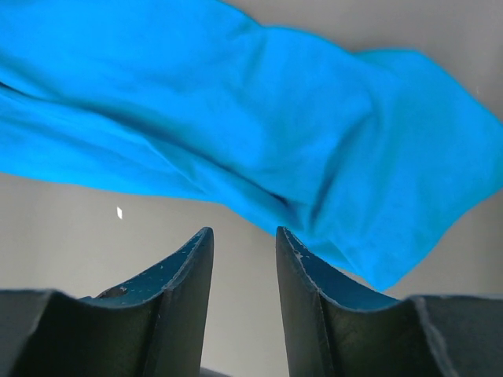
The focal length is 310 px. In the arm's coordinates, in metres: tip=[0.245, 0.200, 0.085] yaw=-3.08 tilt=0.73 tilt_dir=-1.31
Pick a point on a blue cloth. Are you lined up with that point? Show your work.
Blue cloth: pixel (175, 98)
Spot straight below the gripper: (260, 207)
Offset right in the image ≈ -0.060 m
Offset up in the image ≈ 0.072 m
Image right, in the arm's axes = (cos(yaw), sin(yaw)) = (cos(-3.08), sin(-3.08)) = (-0.998, -0.062)
Image up, in the arm's axes = (-sin(yaw), cos(yaw)) = (0.062, -0.998)
Move = offset right × image right + offset up × image up = -0.060 × (-0.998, -0.062) + 0.072 × (0.062, -0.998) = (0.064, -0.068) m
New position = tip + move = (0.245, 0.200) + (0.064, -0.068) = (0.309, 0.132) m
Distance to move = √(0.064² + (-0.068)²) = 0.093 m
Lined up (within 0.02 m)? 0.093 ≥ 0.02, so no
